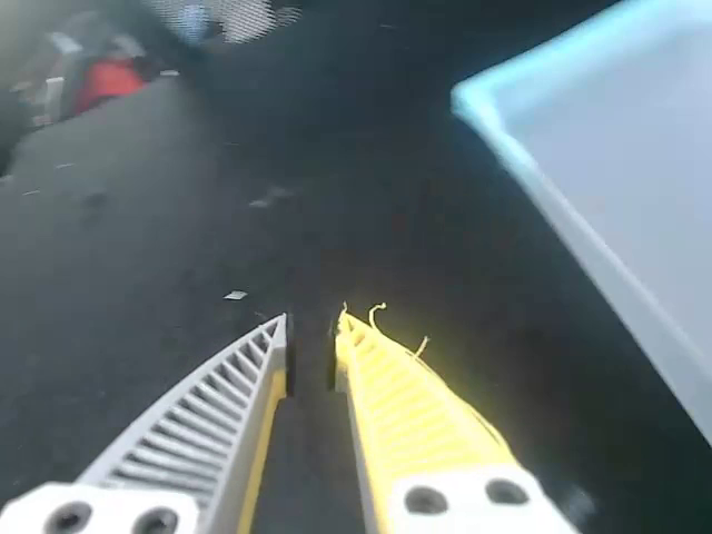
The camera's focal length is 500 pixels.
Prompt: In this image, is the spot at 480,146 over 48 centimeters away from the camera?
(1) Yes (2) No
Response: (2) No

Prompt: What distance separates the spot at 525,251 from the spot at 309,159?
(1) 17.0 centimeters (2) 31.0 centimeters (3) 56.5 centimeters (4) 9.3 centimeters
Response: (1) 17.0 centimeters

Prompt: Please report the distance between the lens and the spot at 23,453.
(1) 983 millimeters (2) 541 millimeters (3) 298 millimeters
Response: (3) 298 millimeters

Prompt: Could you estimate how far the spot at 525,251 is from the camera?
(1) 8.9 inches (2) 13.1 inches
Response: (1) 8.9 inches

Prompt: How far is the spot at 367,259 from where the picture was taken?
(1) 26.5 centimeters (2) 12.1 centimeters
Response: (1) 26.5 centimeters

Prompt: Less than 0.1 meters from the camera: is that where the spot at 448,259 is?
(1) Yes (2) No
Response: (2) No

